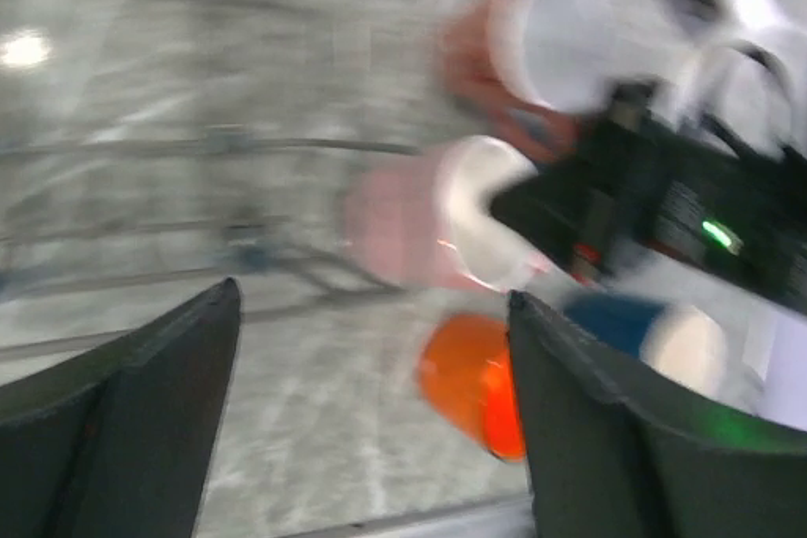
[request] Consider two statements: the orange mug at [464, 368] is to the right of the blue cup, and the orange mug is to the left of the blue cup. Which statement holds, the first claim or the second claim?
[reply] the second claim
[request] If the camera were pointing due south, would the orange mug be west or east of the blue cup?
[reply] east
